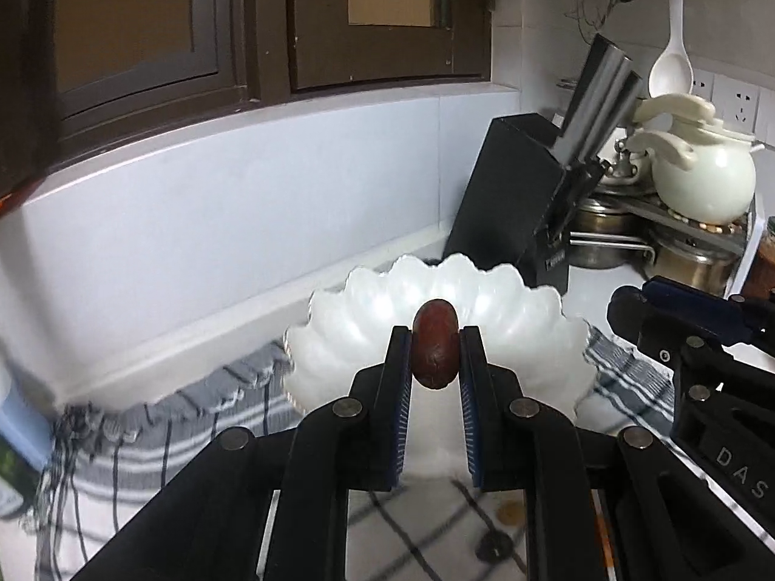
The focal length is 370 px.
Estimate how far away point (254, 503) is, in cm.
5.3
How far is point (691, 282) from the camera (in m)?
0.444
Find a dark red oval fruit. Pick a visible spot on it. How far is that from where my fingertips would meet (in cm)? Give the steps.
Where the fingertips would meet: pixel (433, 338), depth ≈ 13.1 cm
Dark red oval fruit: pixel (437, 323), depth ≈ 12.0 cm
Forward = object depth − fingertip depth = 12.0 − 13.1 = -1.1 cm
Right of the fingertips ≈ 0.1 cm
Down from the fingertips ≈ -0.8 cm
Total distance = √(forward² + right² + down²) = √((-1.1)² + 0.1² + (-0.8)²) = 1.4 cm
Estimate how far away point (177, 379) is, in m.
0.321
